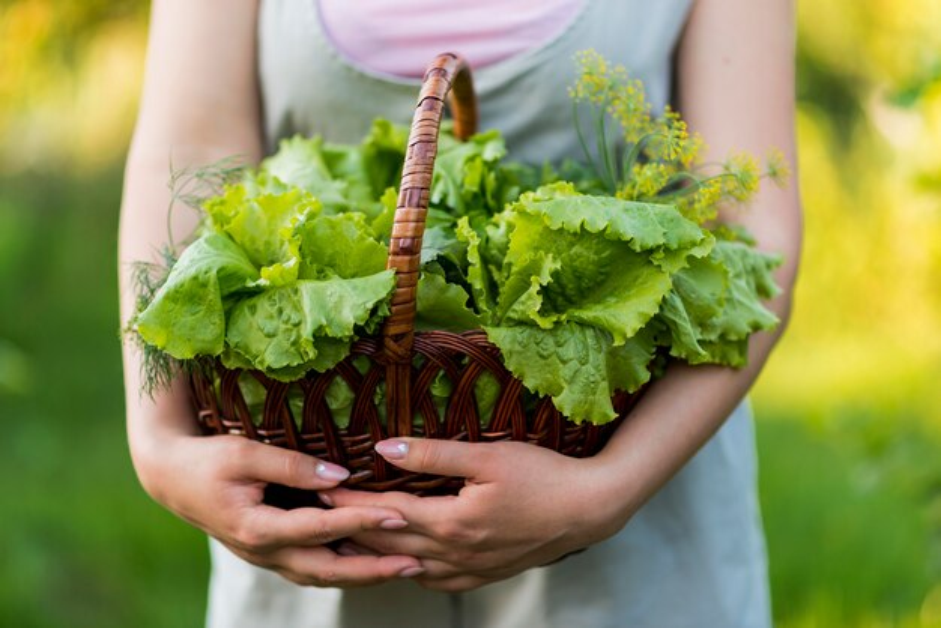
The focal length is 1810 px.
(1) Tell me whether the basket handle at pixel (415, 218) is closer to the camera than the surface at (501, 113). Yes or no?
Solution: yes
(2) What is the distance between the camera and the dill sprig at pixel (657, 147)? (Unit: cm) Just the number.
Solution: 106.1
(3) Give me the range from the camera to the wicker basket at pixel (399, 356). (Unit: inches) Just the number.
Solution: 37.9
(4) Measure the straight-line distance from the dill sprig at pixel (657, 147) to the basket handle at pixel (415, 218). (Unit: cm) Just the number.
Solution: 18.2
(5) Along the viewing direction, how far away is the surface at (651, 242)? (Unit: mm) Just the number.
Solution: 971
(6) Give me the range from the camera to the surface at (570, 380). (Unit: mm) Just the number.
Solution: 974
